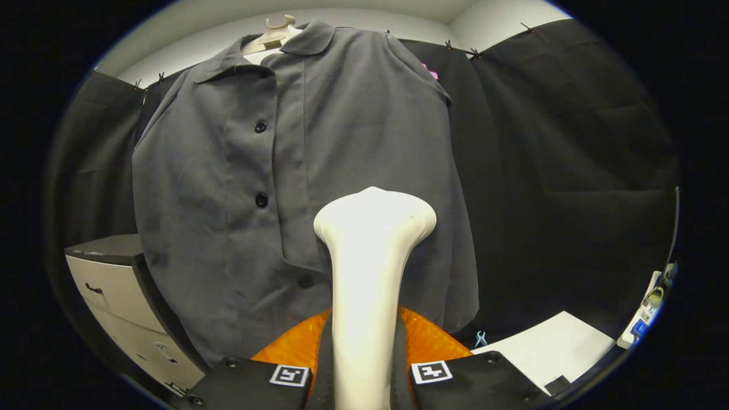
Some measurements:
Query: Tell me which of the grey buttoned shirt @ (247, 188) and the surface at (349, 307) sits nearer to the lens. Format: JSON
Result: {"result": "surface at (349, 307)"}
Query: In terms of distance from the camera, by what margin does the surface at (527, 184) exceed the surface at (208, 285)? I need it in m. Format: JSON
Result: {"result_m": 0.675}
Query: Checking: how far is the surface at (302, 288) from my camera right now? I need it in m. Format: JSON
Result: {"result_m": 0.230}
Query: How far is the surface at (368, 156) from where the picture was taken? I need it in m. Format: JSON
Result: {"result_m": 0.254}
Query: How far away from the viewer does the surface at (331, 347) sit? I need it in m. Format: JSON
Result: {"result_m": 0.087}
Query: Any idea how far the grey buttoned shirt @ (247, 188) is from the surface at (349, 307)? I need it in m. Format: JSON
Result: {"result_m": 0.202}
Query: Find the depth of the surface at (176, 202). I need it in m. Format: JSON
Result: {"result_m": 0.219}
